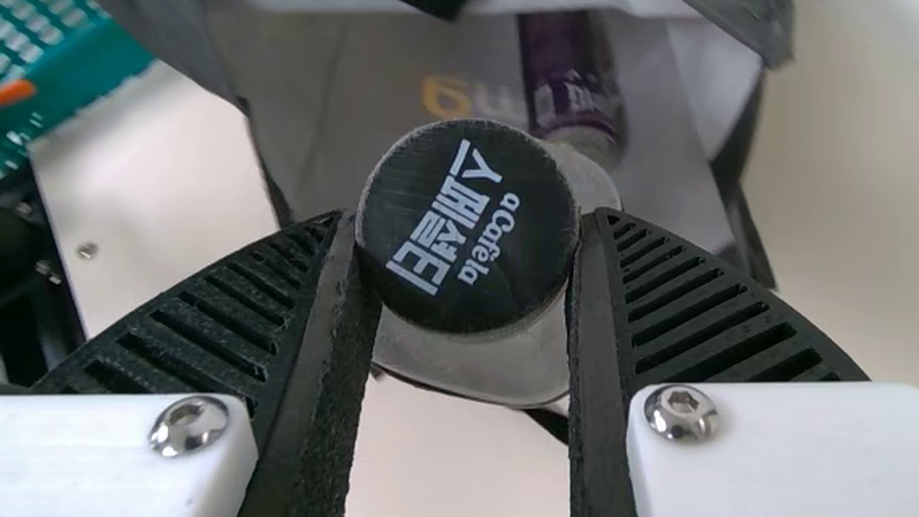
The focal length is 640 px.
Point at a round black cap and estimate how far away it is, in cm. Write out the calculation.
Pixel: (469, 214)
Edges: (357, 226), (577, 226)
Span in pixels = 577 - 357 = 220 px
Real span ≈ 3.7 cm
Depth = focal length * real span / span in pixels = 640 * 3.7 / 220 = 10.8 cm
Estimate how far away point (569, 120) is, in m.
0.40
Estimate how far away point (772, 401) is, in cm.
6.5
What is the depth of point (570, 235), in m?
0.11
